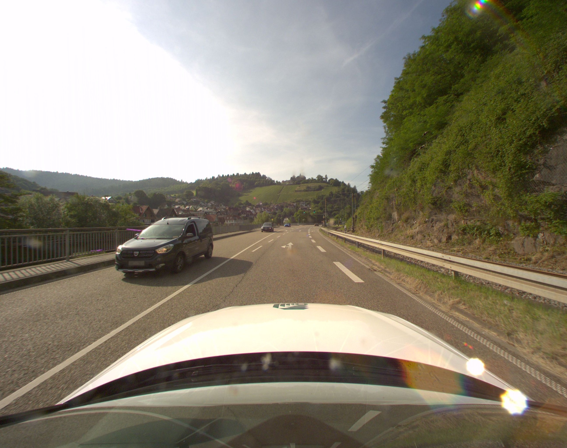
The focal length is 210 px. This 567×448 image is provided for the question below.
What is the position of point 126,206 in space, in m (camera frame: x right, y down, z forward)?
(-45.70, -4.48, 60.12)

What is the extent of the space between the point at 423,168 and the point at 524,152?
33.6ft

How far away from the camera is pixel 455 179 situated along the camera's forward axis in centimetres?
1436

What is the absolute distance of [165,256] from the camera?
6936 millimetres

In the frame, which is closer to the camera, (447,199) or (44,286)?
(44,286)

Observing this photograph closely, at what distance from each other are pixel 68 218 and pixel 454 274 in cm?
6691

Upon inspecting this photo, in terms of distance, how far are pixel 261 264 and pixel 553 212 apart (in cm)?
1214

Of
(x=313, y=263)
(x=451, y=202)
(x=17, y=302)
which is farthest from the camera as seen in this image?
(x=451, y=202)

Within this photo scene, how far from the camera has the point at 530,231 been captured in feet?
32.6

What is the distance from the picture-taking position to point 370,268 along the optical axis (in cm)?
732

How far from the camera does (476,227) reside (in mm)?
12466

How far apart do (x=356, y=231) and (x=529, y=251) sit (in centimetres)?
2772

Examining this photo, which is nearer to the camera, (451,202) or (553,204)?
(553,204)

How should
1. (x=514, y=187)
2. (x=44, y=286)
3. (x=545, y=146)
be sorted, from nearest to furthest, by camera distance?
(x=44, y=286), (x=545, y=146), (x=514, y=187)

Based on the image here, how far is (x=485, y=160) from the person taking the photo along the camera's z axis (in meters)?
11.8

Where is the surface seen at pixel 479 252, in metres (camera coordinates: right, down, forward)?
(10.44, 1.62, 11.54)

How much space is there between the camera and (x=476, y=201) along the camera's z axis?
12.9m

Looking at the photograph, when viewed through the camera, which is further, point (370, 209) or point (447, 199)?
point (370, 209)

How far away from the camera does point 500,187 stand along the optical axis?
34.3 feet

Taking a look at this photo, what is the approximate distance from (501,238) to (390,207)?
41.8 feet

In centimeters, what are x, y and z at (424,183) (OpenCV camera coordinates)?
(1210, -337, 1869)

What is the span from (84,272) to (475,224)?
18.8 meters

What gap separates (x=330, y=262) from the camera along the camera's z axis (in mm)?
8459
